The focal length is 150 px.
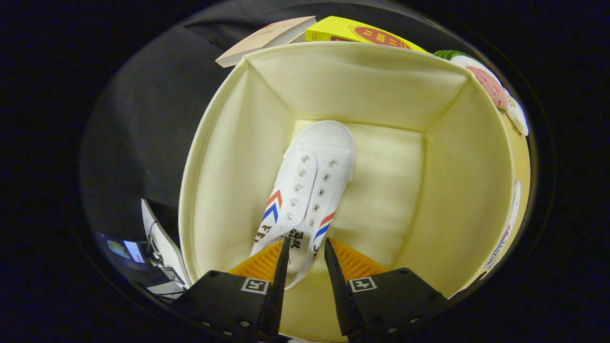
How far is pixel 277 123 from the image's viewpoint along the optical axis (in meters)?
0.175

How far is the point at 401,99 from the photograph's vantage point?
11.6 centimetres

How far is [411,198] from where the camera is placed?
0.575ft

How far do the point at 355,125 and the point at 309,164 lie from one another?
110 mm

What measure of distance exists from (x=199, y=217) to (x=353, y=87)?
0.189 m

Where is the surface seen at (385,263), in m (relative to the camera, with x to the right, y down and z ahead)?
(0.110, 0.145, 0.165)

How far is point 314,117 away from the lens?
204 mm

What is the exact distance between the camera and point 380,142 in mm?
200

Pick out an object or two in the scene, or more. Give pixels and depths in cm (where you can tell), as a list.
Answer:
- shoe [307,186]: 16.3 cm
- carton [357,33]
- book [264,40]
- box [238,157]: 12.8 cm
- table [143,124]

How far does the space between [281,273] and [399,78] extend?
0.634 feet

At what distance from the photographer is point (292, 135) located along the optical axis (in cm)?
21.7

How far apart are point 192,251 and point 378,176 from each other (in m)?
0.232

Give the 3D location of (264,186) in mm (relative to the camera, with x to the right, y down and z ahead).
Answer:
(-53, 14, 176)

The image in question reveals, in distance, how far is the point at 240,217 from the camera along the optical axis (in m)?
0.142

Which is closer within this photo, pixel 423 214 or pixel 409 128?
pixel 423 214

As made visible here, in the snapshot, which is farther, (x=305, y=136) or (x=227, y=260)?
(x=305, y=136)

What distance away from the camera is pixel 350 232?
19.0 centimetres

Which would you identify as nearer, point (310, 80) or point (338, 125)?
point (310, 80)
